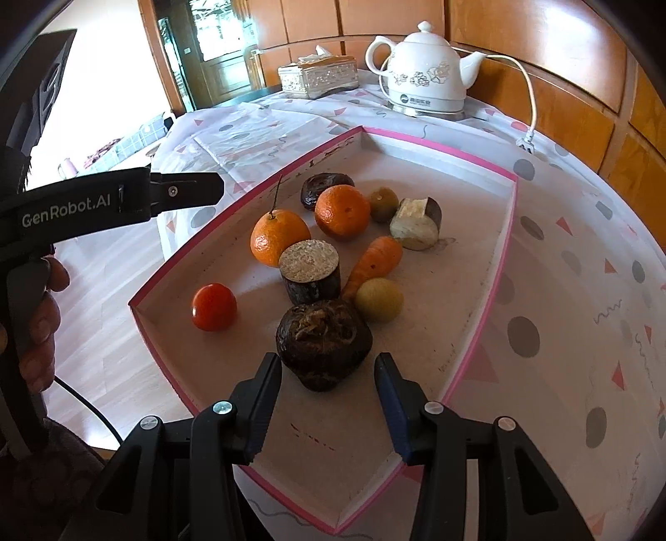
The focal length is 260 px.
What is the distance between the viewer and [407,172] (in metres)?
0.232

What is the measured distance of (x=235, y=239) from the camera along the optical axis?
200mm

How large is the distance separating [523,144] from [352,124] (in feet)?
0.884

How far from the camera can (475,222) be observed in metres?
0.184

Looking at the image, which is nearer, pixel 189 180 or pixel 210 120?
pixel 189 180

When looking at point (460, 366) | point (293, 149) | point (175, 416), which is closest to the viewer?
point (460, 366)

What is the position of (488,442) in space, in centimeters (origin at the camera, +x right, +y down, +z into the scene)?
(5.0, 4.7, 5.8)

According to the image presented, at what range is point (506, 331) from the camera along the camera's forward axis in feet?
0.440

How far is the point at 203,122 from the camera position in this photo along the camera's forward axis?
48.3 cm

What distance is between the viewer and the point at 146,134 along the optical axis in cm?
139.1

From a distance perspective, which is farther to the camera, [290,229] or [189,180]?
[290,229]

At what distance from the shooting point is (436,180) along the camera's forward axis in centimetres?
22.0

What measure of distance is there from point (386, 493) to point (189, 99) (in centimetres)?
445.0

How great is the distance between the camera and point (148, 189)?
0.218 feet

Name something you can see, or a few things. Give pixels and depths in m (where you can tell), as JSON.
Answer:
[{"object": "glossy red tomato", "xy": [213, 307], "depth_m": 0.140}, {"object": "shallow pink-rimmed cardboard tray", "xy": [506, 217]}, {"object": "small orange carrot", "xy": [375, 260], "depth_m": 0.150}]

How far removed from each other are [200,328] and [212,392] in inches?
1.56

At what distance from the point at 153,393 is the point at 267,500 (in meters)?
0.816

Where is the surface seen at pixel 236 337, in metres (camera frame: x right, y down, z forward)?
(-0.057, 0.029, 0.151)
